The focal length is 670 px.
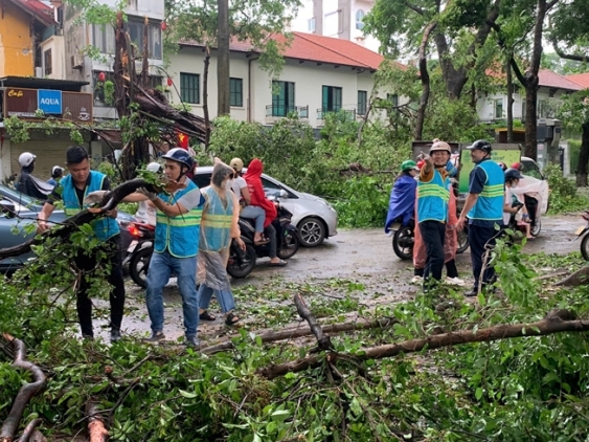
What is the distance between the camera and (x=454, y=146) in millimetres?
18155

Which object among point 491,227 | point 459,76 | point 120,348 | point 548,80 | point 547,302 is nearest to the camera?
point 547,302

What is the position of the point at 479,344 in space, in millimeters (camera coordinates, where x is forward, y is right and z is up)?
(3852, 1054, -700)

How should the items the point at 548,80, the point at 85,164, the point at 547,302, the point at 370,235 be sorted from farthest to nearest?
the point at 548,80 > the point at 370,235 > the point at 85,164 > the point at 547,302

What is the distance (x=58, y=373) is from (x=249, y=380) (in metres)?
1.33

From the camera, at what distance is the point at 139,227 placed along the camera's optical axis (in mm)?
8772

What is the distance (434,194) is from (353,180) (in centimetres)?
874

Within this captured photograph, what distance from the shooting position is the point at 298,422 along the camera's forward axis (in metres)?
3.04

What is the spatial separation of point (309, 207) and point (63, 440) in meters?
8.99

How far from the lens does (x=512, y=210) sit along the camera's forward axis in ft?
36.6

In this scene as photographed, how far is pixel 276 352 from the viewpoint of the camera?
3.91m

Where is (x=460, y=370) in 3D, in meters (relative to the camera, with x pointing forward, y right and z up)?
(4.07, 1.00, -0.90)

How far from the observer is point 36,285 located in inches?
194

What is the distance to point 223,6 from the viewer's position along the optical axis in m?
23.1

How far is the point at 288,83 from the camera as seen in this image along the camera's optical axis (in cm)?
3801

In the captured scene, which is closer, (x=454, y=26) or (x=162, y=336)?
(x=162, y=336)

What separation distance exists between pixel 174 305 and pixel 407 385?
489 cm

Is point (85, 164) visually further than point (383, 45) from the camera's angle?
No

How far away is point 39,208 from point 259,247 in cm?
436

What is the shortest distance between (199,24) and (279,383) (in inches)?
1246

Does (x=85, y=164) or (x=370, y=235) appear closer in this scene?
(x=85, y=164)

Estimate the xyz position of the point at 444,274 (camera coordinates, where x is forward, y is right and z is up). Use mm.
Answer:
(9593, 2123, -766)

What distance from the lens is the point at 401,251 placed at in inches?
439
